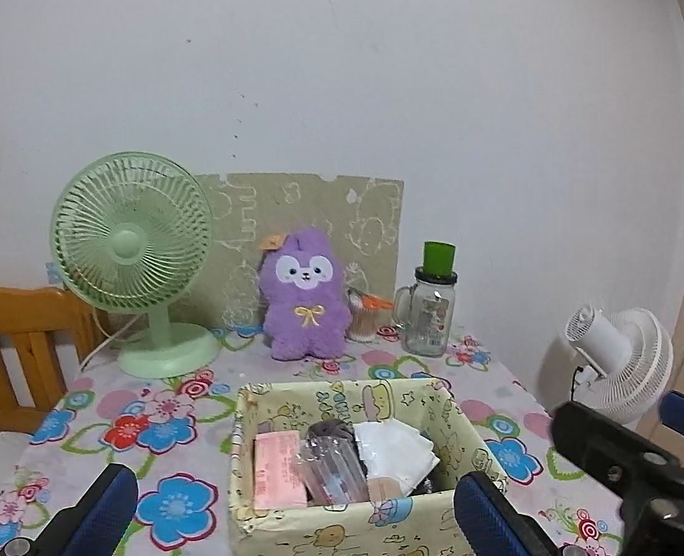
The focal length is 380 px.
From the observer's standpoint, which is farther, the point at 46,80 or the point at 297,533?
the point at 46,80

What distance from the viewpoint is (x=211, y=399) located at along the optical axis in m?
0.462

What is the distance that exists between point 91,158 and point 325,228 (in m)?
0.450

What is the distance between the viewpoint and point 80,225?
0.387 metres

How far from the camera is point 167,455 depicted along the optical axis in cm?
34.6

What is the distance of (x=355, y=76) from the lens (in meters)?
0.623

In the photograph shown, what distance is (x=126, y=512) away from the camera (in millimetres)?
82

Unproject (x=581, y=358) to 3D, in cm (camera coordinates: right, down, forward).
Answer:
(54.4, 14.7, 72.3)

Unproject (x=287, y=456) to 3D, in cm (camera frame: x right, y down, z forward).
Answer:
(-4.2, 14.3, 28.0)

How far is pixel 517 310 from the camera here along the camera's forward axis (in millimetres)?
814

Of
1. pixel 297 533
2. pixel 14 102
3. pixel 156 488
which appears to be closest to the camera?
pixel 297 533

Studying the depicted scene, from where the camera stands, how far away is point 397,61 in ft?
2.061

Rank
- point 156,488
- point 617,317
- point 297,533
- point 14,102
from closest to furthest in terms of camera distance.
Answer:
1. point 297,533
2. point 156,488
3. point 14,102
4. point 617,317

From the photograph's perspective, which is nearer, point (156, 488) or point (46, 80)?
point (156, 488)

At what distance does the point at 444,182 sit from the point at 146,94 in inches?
22.14

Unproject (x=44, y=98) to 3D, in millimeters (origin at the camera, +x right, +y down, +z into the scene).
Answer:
(-524, -379, 497)

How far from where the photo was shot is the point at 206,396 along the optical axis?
1.535 ft

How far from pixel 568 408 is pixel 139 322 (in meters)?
0.708

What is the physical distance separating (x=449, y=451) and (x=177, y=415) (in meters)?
0.325

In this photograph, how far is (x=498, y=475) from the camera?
0.232 m

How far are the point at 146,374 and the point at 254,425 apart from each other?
277 mm

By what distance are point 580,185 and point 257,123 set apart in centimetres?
71.8

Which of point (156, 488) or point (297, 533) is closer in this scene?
point (297, 533)
